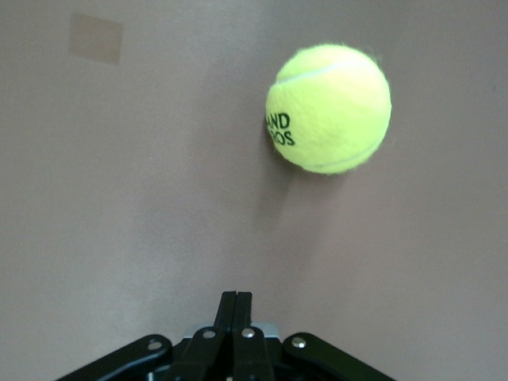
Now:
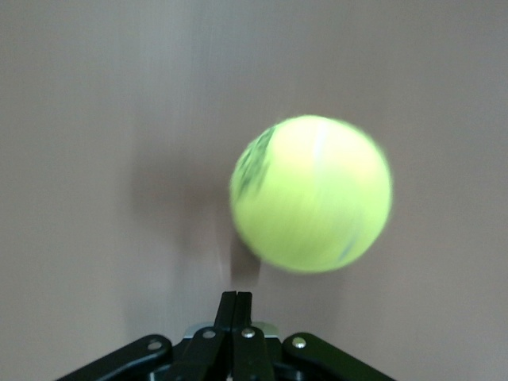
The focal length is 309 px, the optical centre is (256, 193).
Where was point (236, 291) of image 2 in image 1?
on the gripper
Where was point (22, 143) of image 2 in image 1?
out of view
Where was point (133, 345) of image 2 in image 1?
on the gripper
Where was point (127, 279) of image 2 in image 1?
out of view
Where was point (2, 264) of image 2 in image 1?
out of view
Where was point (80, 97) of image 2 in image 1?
out of view
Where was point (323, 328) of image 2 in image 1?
[424, 36]
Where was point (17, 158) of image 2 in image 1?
out of view
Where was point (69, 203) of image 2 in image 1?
out of view
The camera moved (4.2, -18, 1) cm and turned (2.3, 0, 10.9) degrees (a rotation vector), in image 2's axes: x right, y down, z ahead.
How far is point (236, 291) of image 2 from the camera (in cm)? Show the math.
In image 1: it moves with the camera, so can't triangulate
Depth by eye ~ 16.0 cm
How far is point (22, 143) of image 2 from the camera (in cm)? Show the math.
In image 1: out of view, so can't triangulate
Depth by eye ~ 14.1 cm
